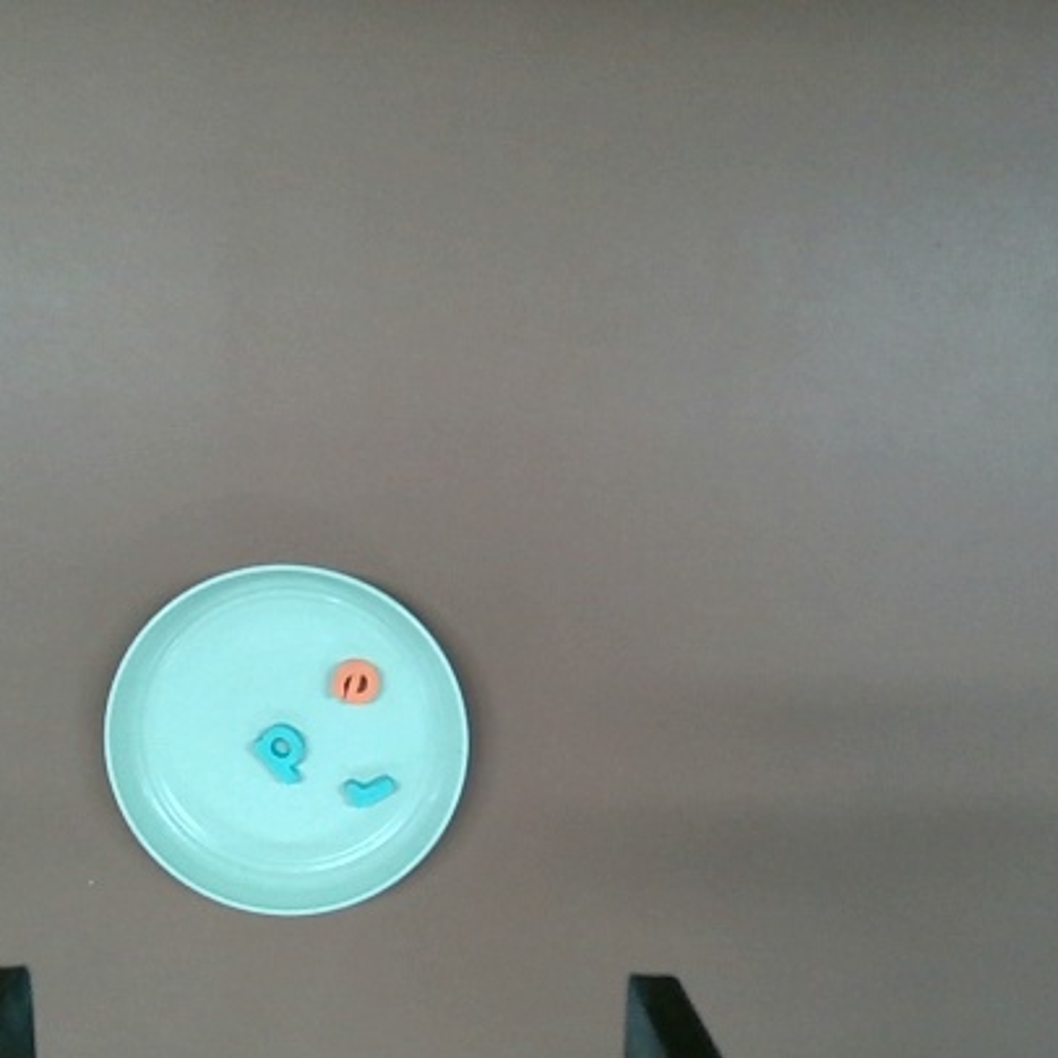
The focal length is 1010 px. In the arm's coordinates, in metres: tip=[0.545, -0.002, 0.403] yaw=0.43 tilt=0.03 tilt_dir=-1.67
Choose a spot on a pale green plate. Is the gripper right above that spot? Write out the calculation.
Pale green plate: pixel (181, 743)
Spot straight below the gripper: (389, 636)
Offset right in the picture ≈ -0.120 m
Offset up in the picture ≈ -0.062 m
Picture right, in the arm's axes = (cos(yaw), sin(yaw)) = (cos(0.43), sin(0.43)) = (0.909, 0.417)
Picture up, in the arm's axes = (-sin(yaw), cos(yaw)) = (-0.417, 0.909)
Move = offset right × picture right + offset up × picture up = -0.120 × (0.909, 0.417) + (-0.062) × (-0.417, 0.909) = (-0.083, -0.106) m
Goal = tip + move = (0.545, -0.002) + (-0.083, -0.106) = (0.462, -0.108) m
Length of the move = √((-0.083)² + (-0.106)²) = 0.135 m
Lined up (within 0.02 m)? 0.135 ≥ 0.02, so no
